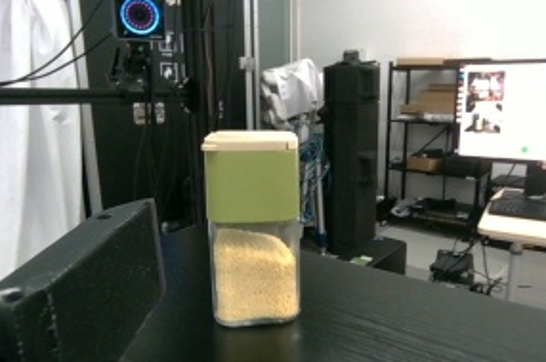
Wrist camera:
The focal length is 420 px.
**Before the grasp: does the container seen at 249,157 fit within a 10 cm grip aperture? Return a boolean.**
True

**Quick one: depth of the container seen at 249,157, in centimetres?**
25.5 cm

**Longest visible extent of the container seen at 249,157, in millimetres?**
127 mm

